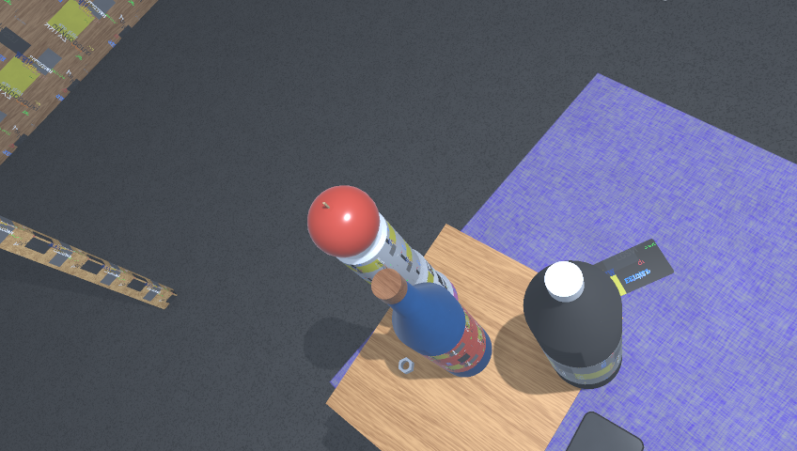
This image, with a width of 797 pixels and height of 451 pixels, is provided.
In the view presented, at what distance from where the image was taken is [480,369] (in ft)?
2.435

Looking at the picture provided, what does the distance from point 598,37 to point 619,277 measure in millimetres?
1201

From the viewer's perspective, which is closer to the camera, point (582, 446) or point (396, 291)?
point (396, 291)

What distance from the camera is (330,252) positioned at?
54.0 centimetres

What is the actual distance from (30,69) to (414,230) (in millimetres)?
1950

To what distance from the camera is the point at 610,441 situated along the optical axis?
0.659m

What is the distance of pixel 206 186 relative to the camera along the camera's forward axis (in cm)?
202.8

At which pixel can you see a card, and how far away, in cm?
(636, 267), 73.4 cm

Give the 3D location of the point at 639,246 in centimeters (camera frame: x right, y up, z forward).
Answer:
(32.4, -2.8, 74.4)

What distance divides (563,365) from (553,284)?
168 mm

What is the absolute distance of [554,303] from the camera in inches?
18.45

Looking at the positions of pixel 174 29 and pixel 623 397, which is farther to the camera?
pixel 174 29

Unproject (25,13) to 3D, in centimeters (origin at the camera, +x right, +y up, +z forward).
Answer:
(-154.5, 87.9, 229.8)

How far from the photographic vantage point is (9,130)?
2492mm

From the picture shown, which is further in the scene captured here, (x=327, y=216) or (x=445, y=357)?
(x=445, y=357)

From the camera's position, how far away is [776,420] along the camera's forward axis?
2.028 feet

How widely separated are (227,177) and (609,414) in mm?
1645

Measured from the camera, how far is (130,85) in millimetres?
2438
